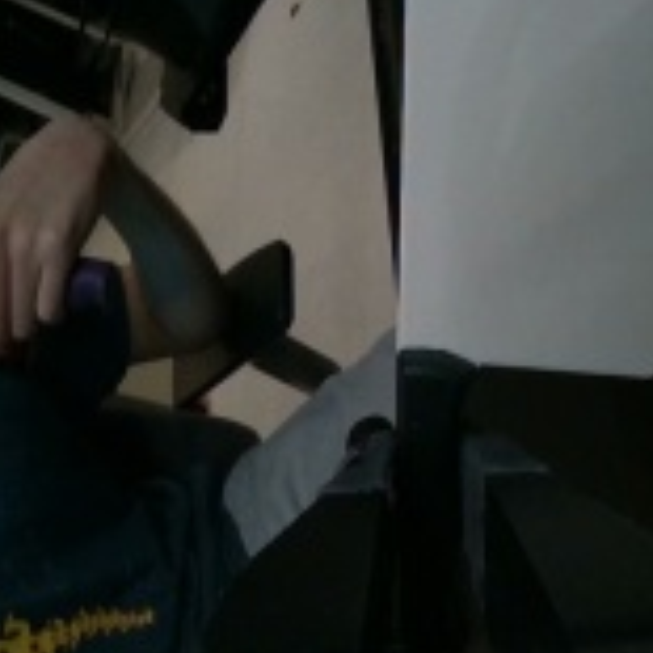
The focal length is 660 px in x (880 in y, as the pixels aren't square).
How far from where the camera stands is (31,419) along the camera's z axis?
1.960 feet

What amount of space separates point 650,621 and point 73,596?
22.67 inches

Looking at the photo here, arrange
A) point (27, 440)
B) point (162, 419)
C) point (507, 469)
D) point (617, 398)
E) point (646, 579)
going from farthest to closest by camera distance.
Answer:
1. point (162, 419)
2. point (27, 440)
3. point (617, 398)
4. point (507, 469)
5. point (646, 579)

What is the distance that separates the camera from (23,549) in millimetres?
560

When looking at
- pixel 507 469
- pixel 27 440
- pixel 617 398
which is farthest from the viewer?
pixel 27 440

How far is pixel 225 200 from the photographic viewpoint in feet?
6.753

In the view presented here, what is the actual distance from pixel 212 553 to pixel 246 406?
971mm

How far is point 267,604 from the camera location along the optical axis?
8.3 centimetres

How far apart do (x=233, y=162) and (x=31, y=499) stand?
1554 millimetres

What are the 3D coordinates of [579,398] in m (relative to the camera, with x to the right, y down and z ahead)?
(0.112, 0.024, 0.283)

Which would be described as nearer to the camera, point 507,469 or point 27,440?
point 507,469

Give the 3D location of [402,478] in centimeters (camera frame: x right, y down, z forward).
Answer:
(1.4, 2.1, 12.3)

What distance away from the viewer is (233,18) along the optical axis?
62.1cm

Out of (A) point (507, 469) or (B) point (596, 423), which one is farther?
(B) point (596, 423)

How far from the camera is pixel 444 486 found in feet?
0.401

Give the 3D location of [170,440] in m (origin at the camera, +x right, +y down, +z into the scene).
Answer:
(-0.173, 0.097, 0.761)

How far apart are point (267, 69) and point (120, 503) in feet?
5.001

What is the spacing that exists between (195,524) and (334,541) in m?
0.586

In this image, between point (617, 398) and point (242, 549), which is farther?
point (242, 549)

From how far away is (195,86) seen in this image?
25.32 inches

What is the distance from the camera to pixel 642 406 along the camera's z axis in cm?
25.7

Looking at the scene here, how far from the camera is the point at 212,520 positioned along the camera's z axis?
66.3 centimetres

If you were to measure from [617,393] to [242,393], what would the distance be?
1.409 m
